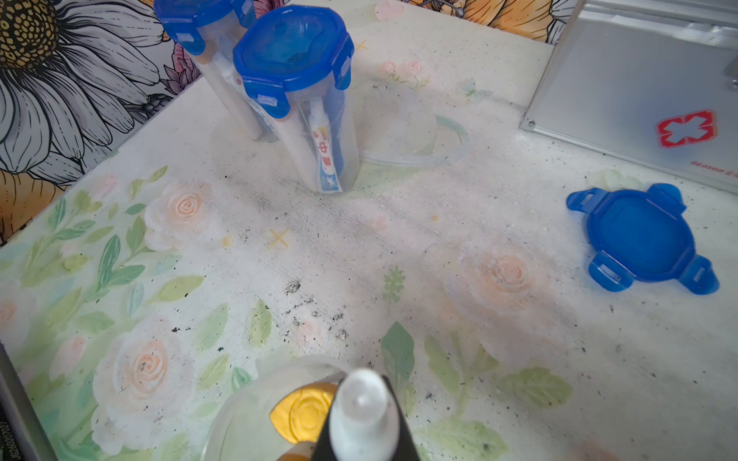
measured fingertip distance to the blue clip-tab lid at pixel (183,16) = 301mm
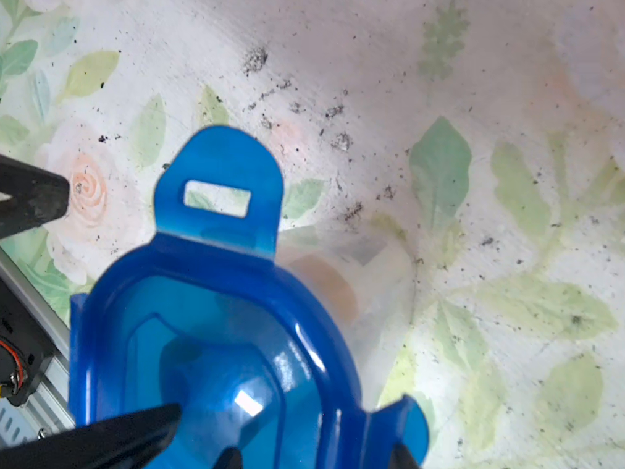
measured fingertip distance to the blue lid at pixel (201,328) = 43mm
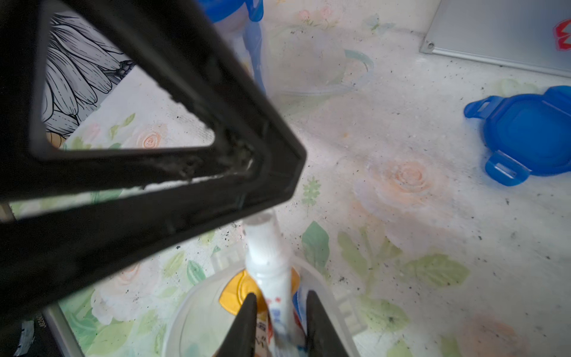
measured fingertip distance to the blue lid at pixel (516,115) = 300mm
